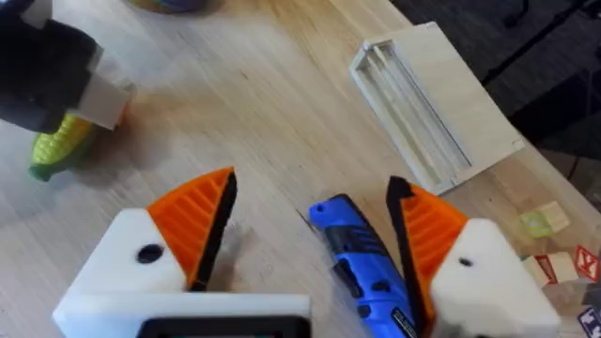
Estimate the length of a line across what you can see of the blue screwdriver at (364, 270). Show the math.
Physical span ≈ 4.7 cm
Endpoints: (344, 283), (390, 256)
Apparent span = √((390 − 344)² + (283 − 256)²) = 53 px
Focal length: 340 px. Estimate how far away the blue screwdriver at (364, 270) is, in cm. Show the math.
Distance from the camera = focal length × physical span / apparent span = 340 × 4.7 / 53 = 30.2 cm
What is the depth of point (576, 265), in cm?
36.2
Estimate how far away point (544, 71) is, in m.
1.998
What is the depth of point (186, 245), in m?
0.127
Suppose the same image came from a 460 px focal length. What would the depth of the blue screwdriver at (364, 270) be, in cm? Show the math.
Distance from the camera = focal length × physical span / apparent span = 460 × 4.7 / 53 = 40.8 cm
